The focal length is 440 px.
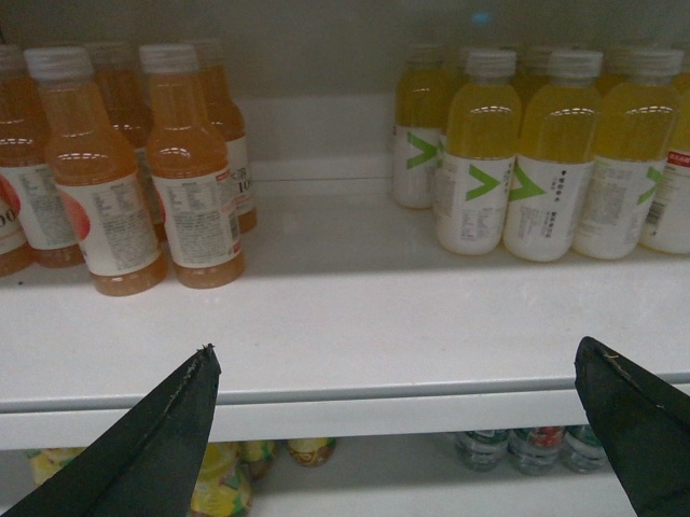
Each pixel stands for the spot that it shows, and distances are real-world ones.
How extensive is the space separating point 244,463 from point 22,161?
1.212ft

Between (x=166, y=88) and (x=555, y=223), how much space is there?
344 mm

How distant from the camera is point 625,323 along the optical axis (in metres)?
0.351

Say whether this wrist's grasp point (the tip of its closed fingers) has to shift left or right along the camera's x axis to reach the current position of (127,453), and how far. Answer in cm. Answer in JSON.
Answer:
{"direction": "left", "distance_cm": 4.4}

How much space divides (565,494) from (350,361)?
0.406m

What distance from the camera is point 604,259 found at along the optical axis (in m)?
0.420

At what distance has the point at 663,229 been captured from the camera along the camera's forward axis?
1.343 ft

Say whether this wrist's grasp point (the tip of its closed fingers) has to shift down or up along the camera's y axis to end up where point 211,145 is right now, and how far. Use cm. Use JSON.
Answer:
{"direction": "up", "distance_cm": 12.2}

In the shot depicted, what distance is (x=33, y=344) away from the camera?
33.4 centimetres

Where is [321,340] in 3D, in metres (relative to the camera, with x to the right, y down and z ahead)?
(-0.026, 0.055, 0.335)

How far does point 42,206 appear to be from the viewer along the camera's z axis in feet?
1.286

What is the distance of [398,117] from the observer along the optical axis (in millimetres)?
492

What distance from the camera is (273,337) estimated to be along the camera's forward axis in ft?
1.113

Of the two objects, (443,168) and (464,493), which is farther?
(464,493)

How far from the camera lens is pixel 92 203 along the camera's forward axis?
335 millimetres

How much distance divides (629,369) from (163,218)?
14.21 inches

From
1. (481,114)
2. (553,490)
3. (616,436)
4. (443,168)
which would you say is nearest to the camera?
(616,436)

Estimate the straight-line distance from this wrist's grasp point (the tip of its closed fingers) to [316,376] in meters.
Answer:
0.212

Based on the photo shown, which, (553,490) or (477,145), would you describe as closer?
(477,145)

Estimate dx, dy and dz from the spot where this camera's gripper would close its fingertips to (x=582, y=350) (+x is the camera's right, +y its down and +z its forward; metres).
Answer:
(0.043, -0.004, -0.002)

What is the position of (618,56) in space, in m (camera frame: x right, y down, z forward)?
(0.218, -0.178, 0.359)

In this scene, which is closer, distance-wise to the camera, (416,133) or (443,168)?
(443,168)

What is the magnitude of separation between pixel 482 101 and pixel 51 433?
1.353 feet

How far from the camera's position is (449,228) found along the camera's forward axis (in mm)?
434

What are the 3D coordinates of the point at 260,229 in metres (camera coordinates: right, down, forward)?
(-0.109, -0.046, 0.498)

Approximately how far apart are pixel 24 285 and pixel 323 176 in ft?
1.125

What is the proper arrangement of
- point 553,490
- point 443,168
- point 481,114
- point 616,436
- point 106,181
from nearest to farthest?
1. point 616,436
2. point 106,181
3. point 481,114
4. point 443,168
5. point 553,490
